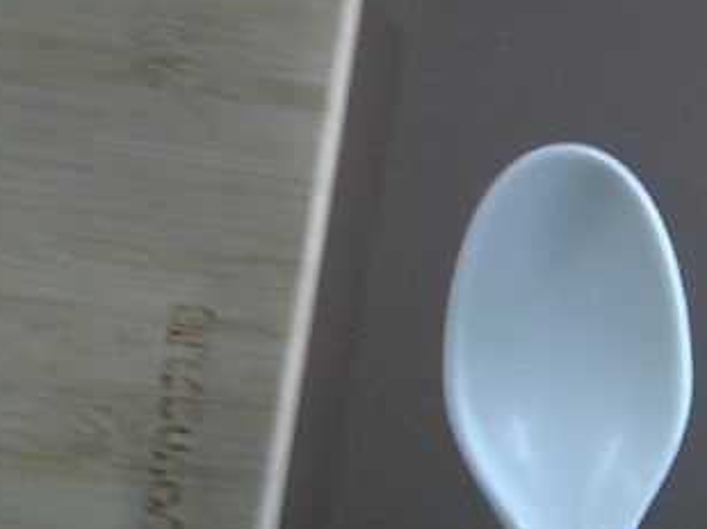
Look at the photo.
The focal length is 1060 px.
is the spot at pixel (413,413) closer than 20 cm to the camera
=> no
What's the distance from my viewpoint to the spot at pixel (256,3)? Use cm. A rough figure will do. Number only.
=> 26
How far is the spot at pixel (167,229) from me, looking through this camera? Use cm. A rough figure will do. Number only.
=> 27
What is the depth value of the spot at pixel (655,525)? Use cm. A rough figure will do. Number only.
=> 29
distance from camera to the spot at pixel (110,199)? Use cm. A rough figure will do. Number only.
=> 27
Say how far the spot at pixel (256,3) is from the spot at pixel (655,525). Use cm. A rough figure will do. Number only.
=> 18
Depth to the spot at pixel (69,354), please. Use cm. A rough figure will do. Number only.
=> 28
